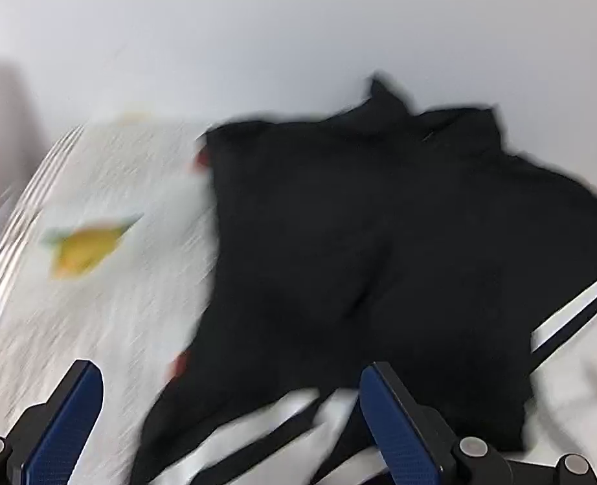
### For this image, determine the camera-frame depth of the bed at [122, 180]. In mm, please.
Maybe 341 mm.

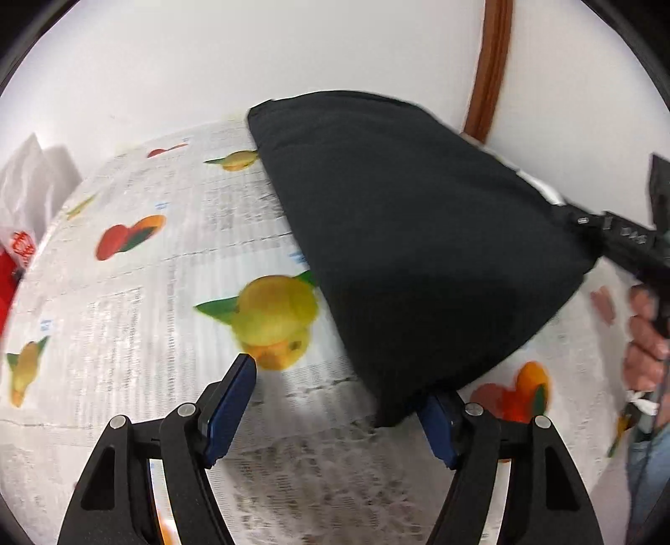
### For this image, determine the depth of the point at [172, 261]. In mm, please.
Maybe 161 mm.

